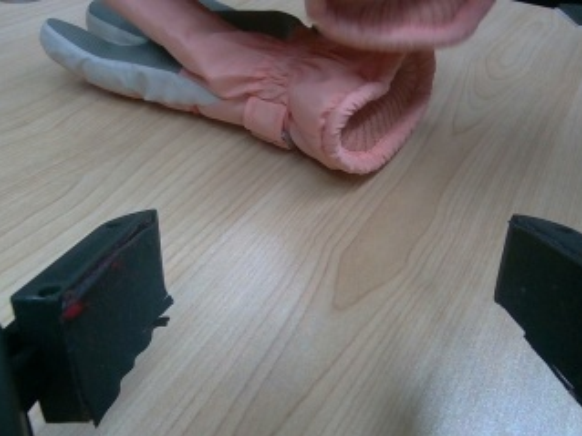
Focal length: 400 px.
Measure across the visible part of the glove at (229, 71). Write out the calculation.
Physical size ≈ 20.9 cm
Edges: (43, 25), (418, 118)
Size in pixels = sqrt((418 - 43)^2 + (118 - 25)^2) = 386 px
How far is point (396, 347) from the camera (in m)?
0.13
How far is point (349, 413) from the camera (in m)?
0.11
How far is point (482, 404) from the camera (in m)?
0.12
